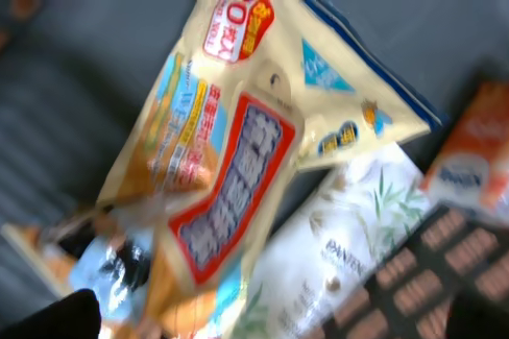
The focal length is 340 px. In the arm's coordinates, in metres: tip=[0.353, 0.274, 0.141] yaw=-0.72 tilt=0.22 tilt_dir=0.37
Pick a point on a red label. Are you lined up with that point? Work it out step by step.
Red label: at (209, 227)
Where the gripper would land: (252, 236)
Offset right in the image ≈ -0.020 m
Offset up in the image ≈ -0.007 m (measured parallel to the ground, though from here the point appears above the landing spot)
Image right, in the arm's axes = (cos(yaw), sin(yaw)) = (cos(-0.72), sin(-0.72)) = (0.752, -0.659)
Image up, in the arm's axes = (-sin(yaw), cos(yaw)) = (0.659, 0.752)
Move = offset right · image right + offset up · image up = -0.020 · (0.752, -0.659) + (-0.007) · (0.659, 0.752) = (-0.020, 0.008) m
Goal = tip + move = (0.353, 0.274) + (-0.020, 0.008) = (0.333, 0.282) m
Length of the move = √((-0.020)² + 0.008²) = 0.022 m
Lined up (within 0.02 m)? 0.022 ≥ 0.02, so no
